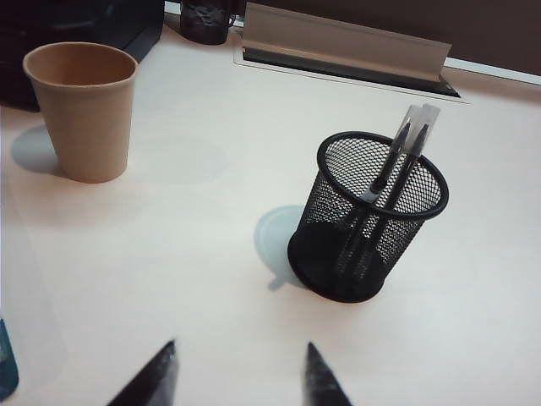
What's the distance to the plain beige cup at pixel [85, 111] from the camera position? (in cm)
Estimated at 27.3cm.

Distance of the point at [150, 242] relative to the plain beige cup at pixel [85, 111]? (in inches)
About 4.1in.

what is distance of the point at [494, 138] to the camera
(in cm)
It's roughly 56.9cm from the lens.

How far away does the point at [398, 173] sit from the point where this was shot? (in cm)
Roughly 27.7cm from the viewpoint.

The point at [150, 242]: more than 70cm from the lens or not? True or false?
false

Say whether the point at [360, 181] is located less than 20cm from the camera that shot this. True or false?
false

